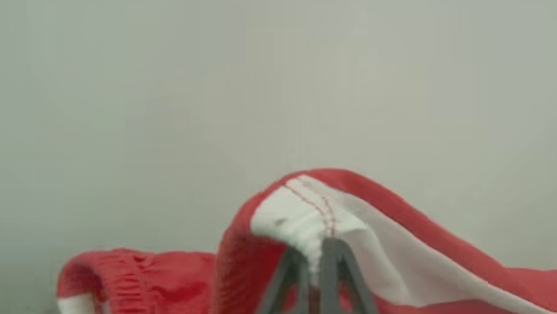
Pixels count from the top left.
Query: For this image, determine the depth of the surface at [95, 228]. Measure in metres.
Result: I'd say 0.399 m.
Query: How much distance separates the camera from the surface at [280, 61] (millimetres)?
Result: That's 401 mm.
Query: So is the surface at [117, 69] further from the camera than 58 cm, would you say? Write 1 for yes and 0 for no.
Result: 0
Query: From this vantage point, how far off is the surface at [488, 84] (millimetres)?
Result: Looks like 485 mm.
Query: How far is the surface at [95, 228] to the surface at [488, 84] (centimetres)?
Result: ~40.9 cm
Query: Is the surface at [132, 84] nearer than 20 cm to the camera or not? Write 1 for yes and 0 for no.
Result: 0
